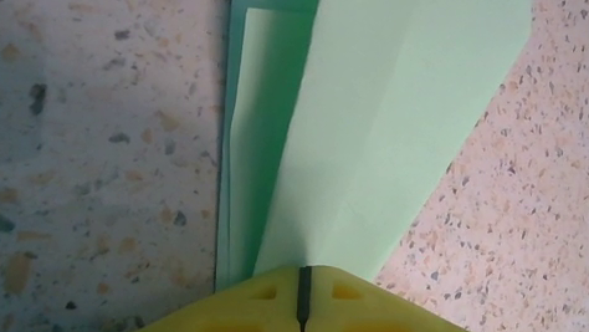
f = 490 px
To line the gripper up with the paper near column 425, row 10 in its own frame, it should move 2.8 centimetres right and 4.3 centimetres up.
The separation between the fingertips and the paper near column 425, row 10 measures 6.8 centimetres.
